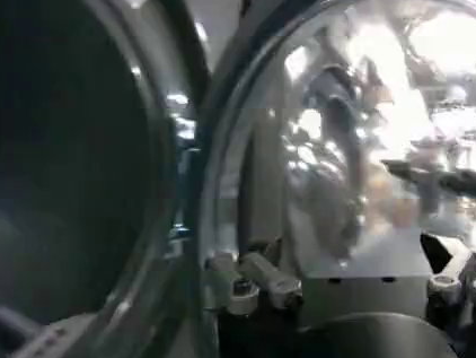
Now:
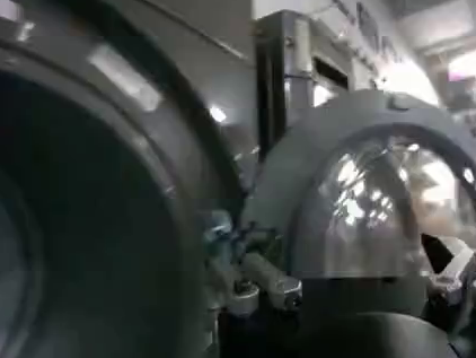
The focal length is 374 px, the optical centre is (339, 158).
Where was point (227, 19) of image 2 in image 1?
out of view
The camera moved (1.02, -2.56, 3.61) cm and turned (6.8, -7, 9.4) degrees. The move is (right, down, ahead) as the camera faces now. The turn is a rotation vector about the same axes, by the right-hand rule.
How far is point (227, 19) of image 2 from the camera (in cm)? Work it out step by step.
In image 1: out of view, so can't triangulate
Estimated depth ≈ 56.0 cm
